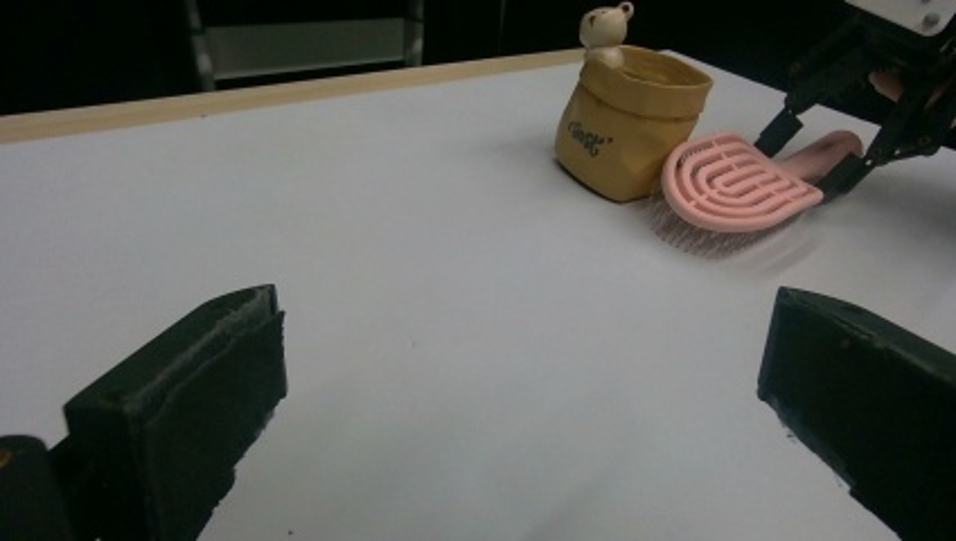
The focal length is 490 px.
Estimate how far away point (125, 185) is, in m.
0.27
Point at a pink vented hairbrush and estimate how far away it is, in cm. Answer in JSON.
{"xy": [731, 179], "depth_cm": 29.4}
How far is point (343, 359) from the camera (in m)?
0.20
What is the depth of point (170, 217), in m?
0.25
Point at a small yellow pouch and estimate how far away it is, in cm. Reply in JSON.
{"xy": [625, 125], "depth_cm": 28.6}
